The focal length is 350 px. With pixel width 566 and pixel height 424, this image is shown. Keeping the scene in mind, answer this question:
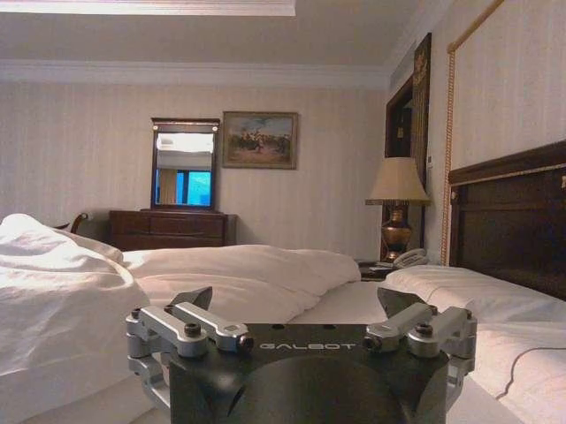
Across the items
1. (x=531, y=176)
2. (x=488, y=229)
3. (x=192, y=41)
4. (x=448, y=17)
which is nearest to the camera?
(x=531, y=176)

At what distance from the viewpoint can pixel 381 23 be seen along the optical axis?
283.3 cm

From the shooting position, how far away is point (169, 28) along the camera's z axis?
3.036 metres

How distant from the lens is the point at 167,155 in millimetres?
3744

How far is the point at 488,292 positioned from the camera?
44.91 inches

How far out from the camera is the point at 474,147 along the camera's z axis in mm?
1823

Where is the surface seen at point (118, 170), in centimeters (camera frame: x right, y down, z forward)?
(-175.8, -47.9, 379.2)

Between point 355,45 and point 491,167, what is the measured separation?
2177 millimetres

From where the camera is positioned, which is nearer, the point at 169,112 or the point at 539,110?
the point at 539,110

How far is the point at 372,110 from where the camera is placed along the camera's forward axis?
12.151 ft

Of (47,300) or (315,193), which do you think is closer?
(47,300)

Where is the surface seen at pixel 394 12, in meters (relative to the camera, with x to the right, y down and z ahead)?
(0.906, -1.580, 2.687)

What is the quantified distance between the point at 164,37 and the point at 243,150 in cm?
129.2

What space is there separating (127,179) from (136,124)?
0.620m

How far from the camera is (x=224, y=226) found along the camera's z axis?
10.686 feet

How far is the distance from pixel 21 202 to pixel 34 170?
0.391 metres

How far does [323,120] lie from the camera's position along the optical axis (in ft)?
12.203

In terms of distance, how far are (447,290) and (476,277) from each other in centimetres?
31.1

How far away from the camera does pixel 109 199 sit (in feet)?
12.449

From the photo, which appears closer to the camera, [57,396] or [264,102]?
[57,396]

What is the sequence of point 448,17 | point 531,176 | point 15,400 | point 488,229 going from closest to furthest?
1. point 15,400
2. point 531,176
3. point 488,229
4. point 448,17

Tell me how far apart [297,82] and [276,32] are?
2.476 feet

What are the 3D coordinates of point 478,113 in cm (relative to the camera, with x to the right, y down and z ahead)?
(103.9, -52.8, 179.6)
